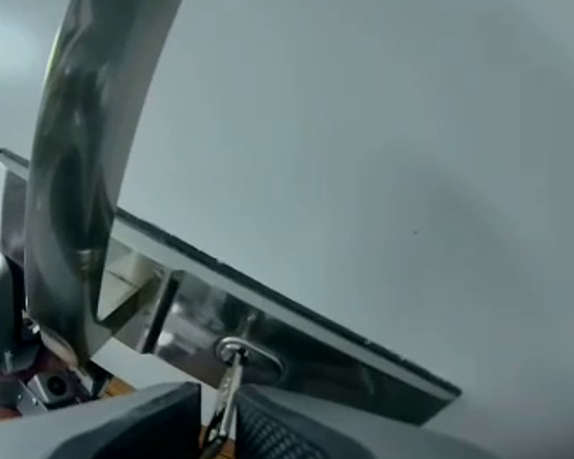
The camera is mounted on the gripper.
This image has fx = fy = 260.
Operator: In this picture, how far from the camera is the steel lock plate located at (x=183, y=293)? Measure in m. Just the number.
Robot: 0.112
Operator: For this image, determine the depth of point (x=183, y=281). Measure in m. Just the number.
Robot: 0.111
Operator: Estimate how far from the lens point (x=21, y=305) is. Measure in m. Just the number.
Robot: 0.119
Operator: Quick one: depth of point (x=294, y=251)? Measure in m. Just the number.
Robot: 0.121
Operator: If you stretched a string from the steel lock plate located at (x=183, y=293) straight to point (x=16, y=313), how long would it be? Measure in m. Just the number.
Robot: 0.146
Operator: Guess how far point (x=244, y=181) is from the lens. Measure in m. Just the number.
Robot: 0.113
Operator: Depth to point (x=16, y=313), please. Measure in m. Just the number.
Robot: 0.116
